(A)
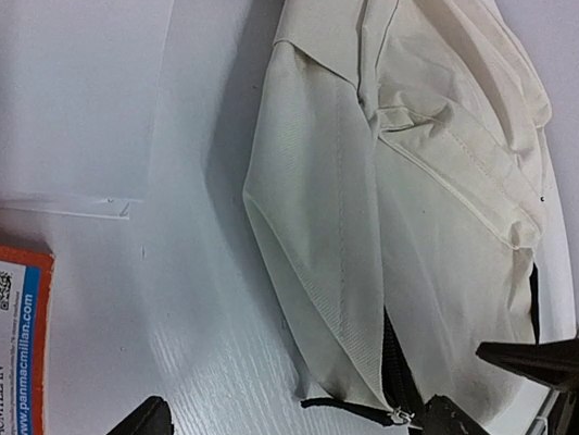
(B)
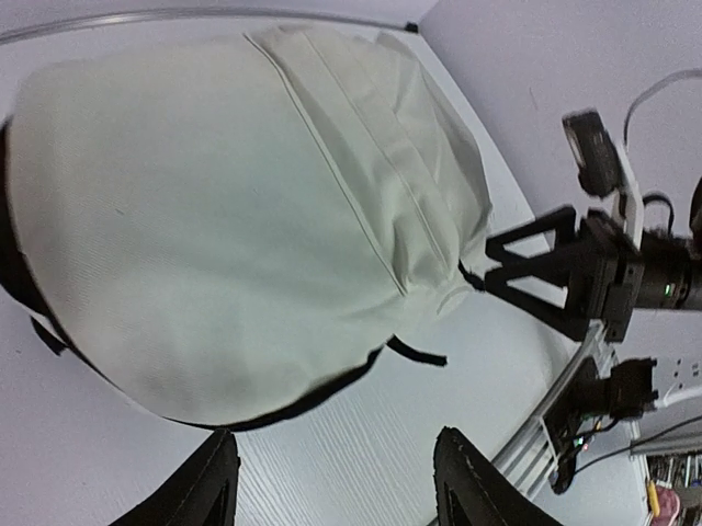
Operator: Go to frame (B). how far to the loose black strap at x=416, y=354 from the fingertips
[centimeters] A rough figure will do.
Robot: My estimate: 33 centimetres.
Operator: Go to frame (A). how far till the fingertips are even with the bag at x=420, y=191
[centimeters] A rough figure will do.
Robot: I'd say 16 centimetres.
